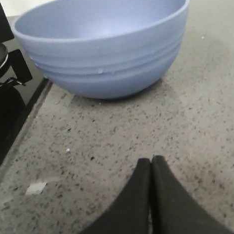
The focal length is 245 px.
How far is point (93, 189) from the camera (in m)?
0.15
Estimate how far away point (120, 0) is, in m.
0.27
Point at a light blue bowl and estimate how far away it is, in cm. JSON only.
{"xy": [103, 40], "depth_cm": 15.6}
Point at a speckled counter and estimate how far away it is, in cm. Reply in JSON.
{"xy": [216, 123], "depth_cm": 19.1}
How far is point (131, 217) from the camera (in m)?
0.07
